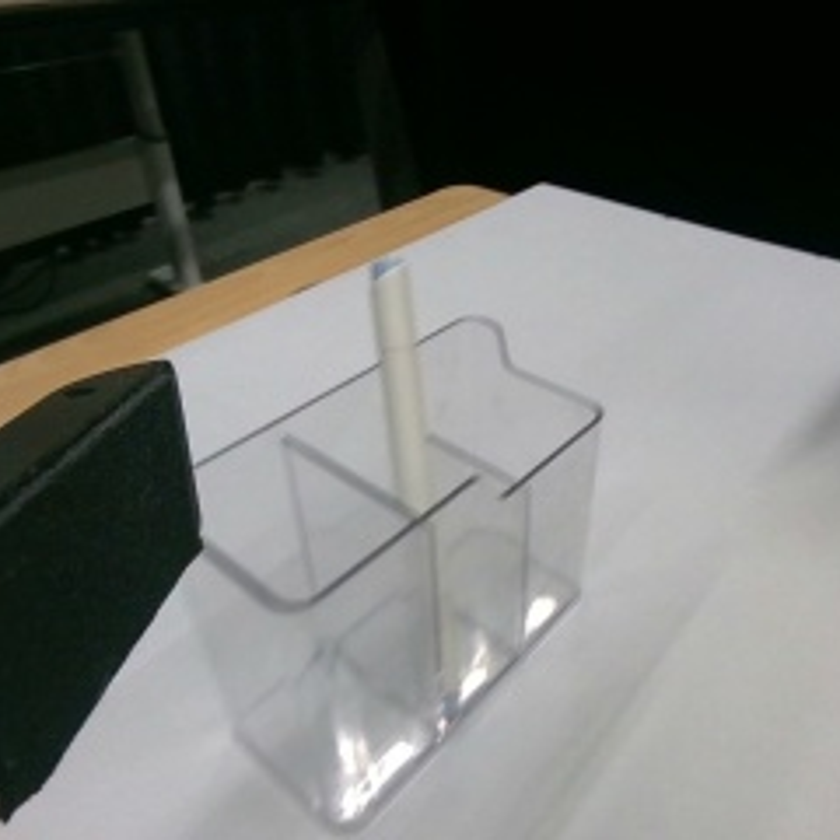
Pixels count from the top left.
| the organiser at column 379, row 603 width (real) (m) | 0.140 |
